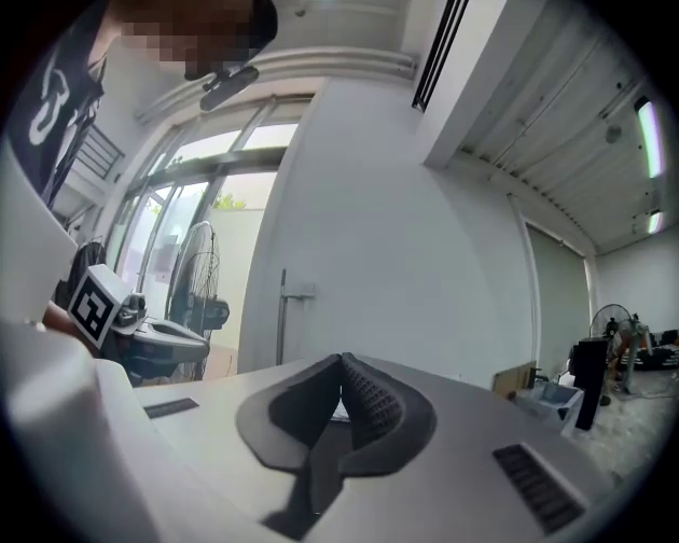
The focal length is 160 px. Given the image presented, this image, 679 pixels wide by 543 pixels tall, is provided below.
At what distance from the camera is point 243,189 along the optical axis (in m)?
1.513

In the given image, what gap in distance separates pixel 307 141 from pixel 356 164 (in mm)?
541

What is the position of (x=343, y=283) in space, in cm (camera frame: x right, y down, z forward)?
(2.2, 7.4, 95.7)

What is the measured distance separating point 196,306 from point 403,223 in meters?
1.300

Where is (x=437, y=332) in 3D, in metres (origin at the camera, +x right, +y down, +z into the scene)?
(0.624, 0.391, 0.913)

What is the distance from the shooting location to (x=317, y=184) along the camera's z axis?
1.126 meters

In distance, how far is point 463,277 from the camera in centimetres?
101.6

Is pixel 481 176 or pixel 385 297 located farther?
pixel 481 176

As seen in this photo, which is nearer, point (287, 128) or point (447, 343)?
point (447, 343)

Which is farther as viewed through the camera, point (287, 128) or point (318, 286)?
point (287, 128)

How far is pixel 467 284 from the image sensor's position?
39.51 inches

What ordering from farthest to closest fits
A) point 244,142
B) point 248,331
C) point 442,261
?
1. point 244,142
2. point 442,261
3. point 248,331

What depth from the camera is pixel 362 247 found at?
1.016m

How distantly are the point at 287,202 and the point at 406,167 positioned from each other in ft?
3.453

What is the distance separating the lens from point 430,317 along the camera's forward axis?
36.75 inches

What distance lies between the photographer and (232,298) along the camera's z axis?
3.994 ft

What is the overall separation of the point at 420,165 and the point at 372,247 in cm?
100.0

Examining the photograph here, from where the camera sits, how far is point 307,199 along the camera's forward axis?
1.089 metres

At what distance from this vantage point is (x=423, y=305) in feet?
3.111

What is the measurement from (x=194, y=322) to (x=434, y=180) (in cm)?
193.4

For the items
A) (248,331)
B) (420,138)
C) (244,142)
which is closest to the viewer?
(248,331)

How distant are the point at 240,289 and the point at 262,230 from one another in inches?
22.18

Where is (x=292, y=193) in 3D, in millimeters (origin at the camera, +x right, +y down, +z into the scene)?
(-344, -572, 1103)
